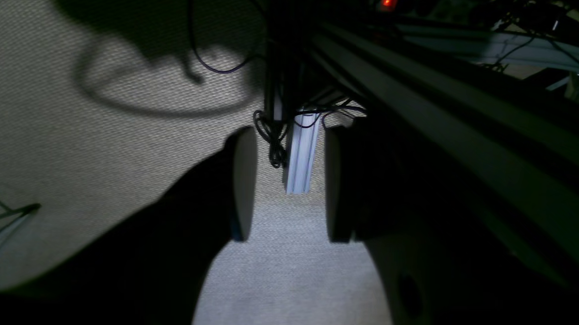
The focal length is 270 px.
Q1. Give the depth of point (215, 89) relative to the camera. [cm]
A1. 53.8 cm from the camera.

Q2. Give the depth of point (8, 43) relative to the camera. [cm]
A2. 46.9 cm from the camera.

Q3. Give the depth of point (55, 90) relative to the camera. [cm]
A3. 51.6 cm from the camera.

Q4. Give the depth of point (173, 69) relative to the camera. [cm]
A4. 51.5 cm from the camera.

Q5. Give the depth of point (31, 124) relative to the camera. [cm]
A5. 54.7 cm from the camera.

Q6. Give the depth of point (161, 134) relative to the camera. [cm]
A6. 58.1 cm from the camera.

